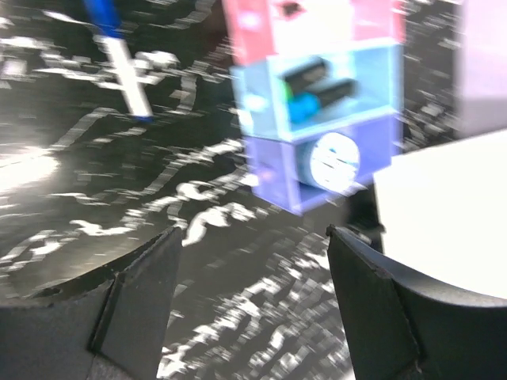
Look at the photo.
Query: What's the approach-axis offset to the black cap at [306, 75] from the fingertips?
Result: Close to 0.255 metres.
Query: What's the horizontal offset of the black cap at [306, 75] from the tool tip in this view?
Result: It comes to 0.061 metres right.
